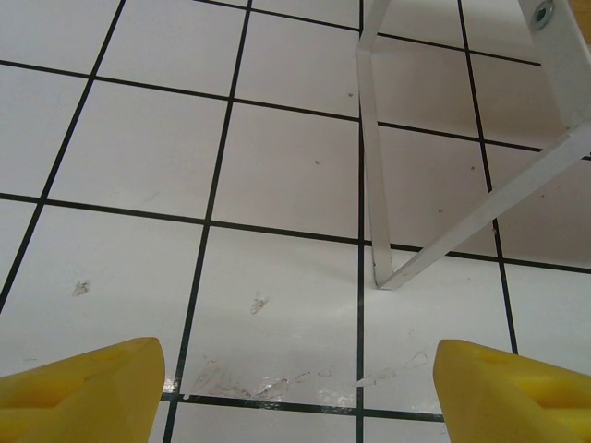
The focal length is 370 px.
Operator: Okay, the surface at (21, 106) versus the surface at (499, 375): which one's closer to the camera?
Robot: surface at (499, 375)
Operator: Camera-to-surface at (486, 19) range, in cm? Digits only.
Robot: 35.2
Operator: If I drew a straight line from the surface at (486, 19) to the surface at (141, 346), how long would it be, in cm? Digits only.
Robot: 41.6
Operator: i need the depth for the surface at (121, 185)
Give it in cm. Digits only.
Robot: 23.1
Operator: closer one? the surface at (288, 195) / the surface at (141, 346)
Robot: surface at (141, 346)
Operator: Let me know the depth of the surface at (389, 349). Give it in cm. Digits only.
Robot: 21.5
